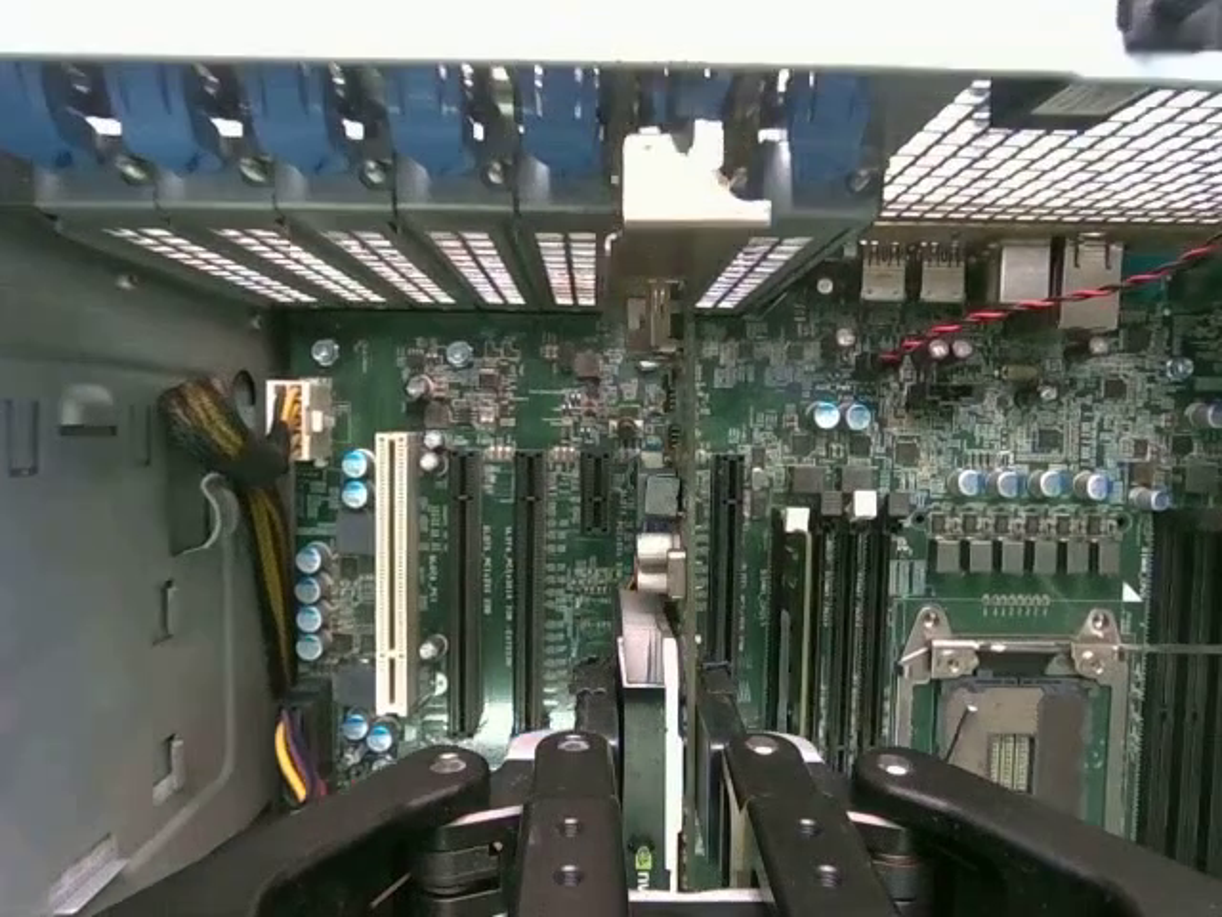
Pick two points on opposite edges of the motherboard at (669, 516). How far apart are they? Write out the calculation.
Physical size ≈ 27.7 cm
Edge pixels: (294, 490), (1155, 551)
Size in pixels = √((1155 - 294)² + (551 - 490)²) = 863 px
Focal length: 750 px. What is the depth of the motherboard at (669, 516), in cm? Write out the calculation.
Depth = focal length · physical size / size in pixels = 750 · 27.7 / 863 = 24.1 cm
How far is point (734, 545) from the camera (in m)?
0.234
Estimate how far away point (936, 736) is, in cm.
24.1
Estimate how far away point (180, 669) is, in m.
0.188
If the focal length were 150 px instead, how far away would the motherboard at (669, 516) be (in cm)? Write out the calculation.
Depth = focal length · physical size / size in pixels = 150 · 27.7 / 863 = 4.8 cm
